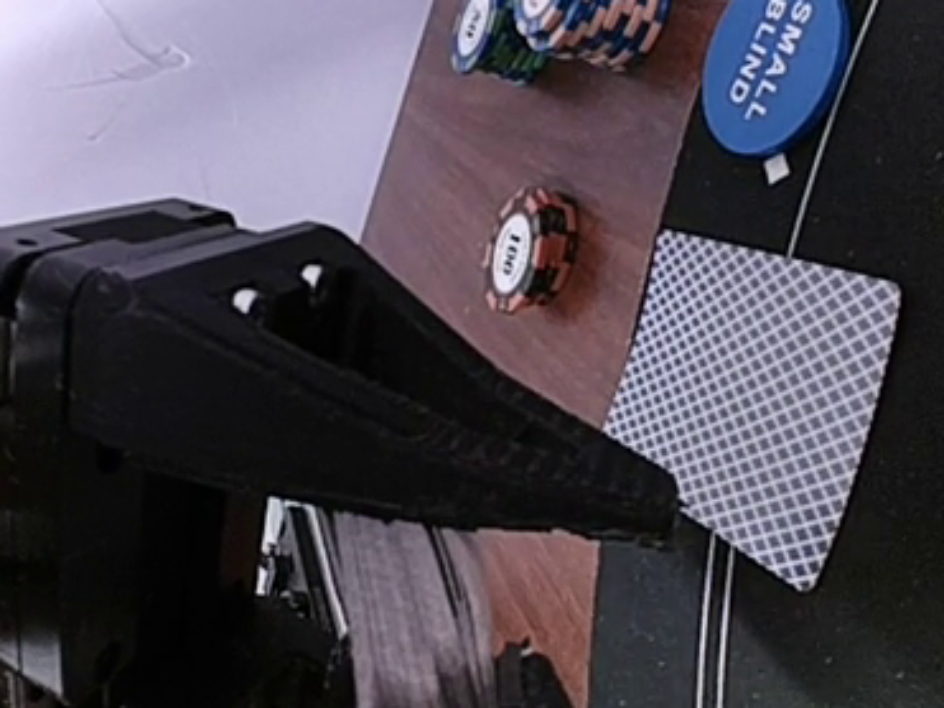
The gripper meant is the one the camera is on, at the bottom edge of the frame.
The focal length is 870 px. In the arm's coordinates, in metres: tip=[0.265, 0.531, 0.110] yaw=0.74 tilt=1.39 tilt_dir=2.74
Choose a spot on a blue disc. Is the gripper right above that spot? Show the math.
Blue disc: at (774, 62)
Going straight down, the gripper lands at: (449, 690)
Error right in the image ≈ 0.016 m
Error up in the image ≈ 0.132 m
Image right, in the arm's axes = (cos(yaw), sin(yaw)) = (cos(0.74), sin(0.74)) = (0.738, 0.674)
Image up, in the arm's axes = (-sin(yaw), cos(yaw)) = (-0.674, 0.738)
Move = error right × image right + error up × image up = 0.016 × (0.738, 0.674) + 0.132 × (-0.674, 0.738) = (-0.077, 0.108) m
New position = tip + move = (0.265, 0.531) + (-0.077, 0.108) = (0.188, 0.639) m
Length of the move = √((-0.077)² + 0.108²) = 0.133 m
Lined up (within 0.02 m)? 0.133 ≥ 0.02, so no
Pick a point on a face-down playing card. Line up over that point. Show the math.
Face-down playing card: at (759, 360)
Going straight down, the gripper lands at: (449, 690)
Error right in the image ≈ -0.020 m (as if seen from straight overhead; perspective puts the point's pixel right of the landing spot)
Error up in the image ≈ 0.074 m
Image right, in the arm's axes = (cos(yaw), sin(yaw)) = (cos(0.74), sin(0.74)) = (0.738, 0.674)
Image up, in the arm's axes = (-sin(yaw), cos(yaw)) = (-0.674, 0.738)
Move = error right × image right + error up × image up = -0.020 × (0.738, 0.674) + 0.074 × (-0.674, 0.738) = (-0.065, 0.041) m
New position = tip + move = (0.265, 0.531) + (-0.065, 0.041) = (0.200, 0.572) m
Length of the move = √((-0.065)² + 0.041²) = 0.077 m
Already lined up (within 0.02 m)? 0.077 ≥ 0.02, so no
